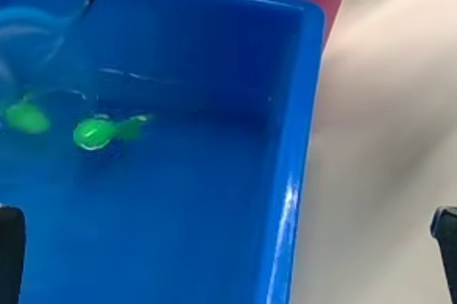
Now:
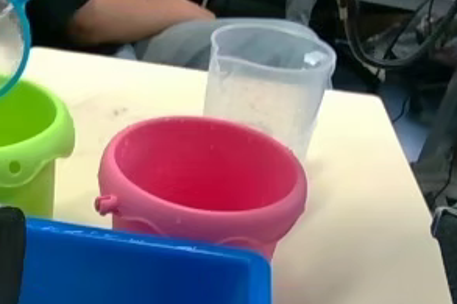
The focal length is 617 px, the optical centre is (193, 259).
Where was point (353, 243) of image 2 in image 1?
[424, 34]
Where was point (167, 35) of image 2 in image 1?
out of view
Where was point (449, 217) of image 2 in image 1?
on the gripper
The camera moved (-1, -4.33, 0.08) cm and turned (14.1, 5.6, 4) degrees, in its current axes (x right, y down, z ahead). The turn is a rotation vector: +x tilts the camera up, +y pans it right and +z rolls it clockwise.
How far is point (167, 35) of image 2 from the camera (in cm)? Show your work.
Match in image 1: out of view, so can't triangulate
Depth by eye ≈ 93.9 cm
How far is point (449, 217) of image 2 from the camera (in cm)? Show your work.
Match in image 1: it moves with the camera, so can't triangulate
Depth by eye ≈ 9.5 cm
